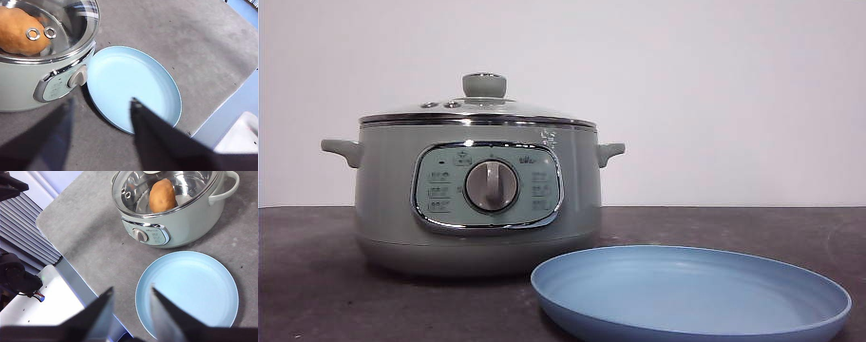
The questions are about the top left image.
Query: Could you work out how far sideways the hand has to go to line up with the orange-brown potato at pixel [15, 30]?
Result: left: 11.9 cm
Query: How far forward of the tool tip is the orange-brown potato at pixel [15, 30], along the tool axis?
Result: ~22.5 cm
